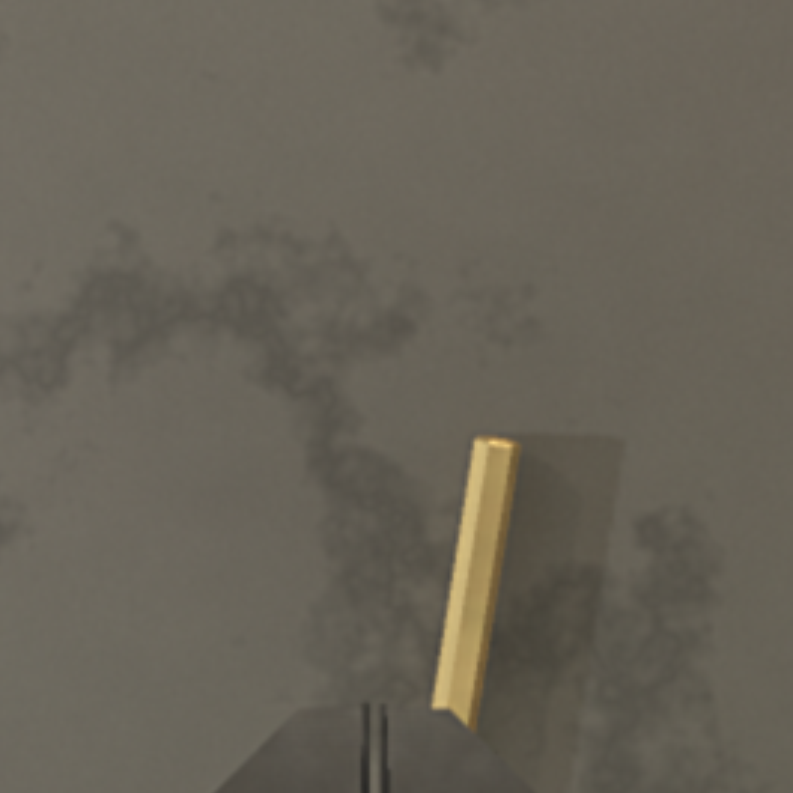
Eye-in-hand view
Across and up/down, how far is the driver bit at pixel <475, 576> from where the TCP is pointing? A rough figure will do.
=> right by 1 cm, then up by 1 cm
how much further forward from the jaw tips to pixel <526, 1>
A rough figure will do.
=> approximately 3 cm
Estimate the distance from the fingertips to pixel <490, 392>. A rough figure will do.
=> approximately 4 cm
